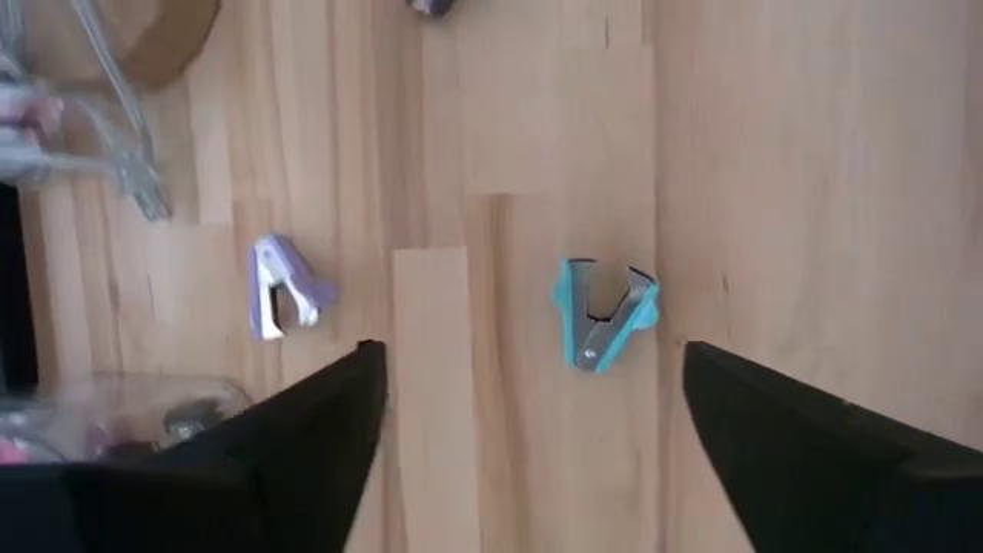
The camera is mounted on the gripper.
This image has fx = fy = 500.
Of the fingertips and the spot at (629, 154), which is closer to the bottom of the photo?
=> the fingertips
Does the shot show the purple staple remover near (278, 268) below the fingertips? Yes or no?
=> no
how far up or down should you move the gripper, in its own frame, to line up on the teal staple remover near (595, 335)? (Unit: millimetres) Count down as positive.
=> 48
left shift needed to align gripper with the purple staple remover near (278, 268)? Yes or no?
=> yes
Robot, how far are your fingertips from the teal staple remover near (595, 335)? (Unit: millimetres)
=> 129
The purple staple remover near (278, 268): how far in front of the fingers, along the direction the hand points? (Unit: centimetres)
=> 15.5
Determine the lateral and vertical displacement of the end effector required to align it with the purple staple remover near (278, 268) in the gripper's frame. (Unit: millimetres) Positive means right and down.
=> [-127, 28]
